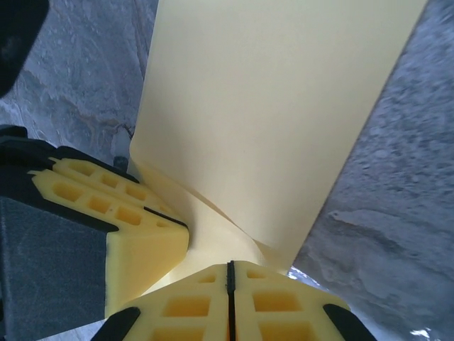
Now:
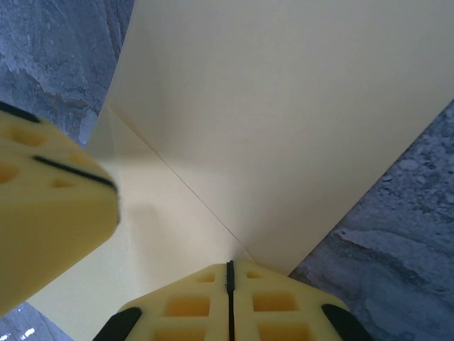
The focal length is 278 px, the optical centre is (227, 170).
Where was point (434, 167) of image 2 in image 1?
[400, 154]
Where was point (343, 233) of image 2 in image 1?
[335, 214]
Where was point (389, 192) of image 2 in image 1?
[368, 177]
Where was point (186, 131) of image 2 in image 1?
[204, 140]
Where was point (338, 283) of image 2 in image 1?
[335, 258]
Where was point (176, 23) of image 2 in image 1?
[195, 53]
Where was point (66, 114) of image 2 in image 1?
[99, 131]
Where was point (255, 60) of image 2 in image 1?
[258, 80]
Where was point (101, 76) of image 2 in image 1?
[131, 98]
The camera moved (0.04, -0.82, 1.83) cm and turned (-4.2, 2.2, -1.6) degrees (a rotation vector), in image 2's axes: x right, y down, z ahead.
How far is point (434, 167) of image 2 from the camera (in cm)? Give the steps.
Match in image 1: (400, 154)
Lens distortion: small
Without the rotation = (400, 154) rotated by (4.2, -2.2, 1.6) degrees = (387, 139)
Disparity in x = 387 − 434 = -47 px
Pixels from centre = 387 − 227 = 160 px
Depth = (focal length × move right − pixels from centre × move ahead) / disparity = (278 × 0.04 − 160 × 1.83) / (-47) = (11.12 − 292.8) / (-47) = -281.68 / (-47) = 6.0 cm
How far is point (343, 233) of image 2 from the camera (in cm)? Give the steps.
Match in image 1: (335, 214)
Lens distortion: small
Without the rotation = (335, 214) rotated by (4.2, -2.2, 1.6) degrees = (321, 196)
Disparity in y = 196 − 233 = -37 px
Pixels from centre = 196 − 170 = 26 px
Depth = (focal length × move down − pixels from centre × move ahead) / disparity = (278 × (-0.82) − 26 × 1.83) / (-37) = (-227.96 − 47.58) / (-37) = -275.54 / (-37) = 7.4 cm
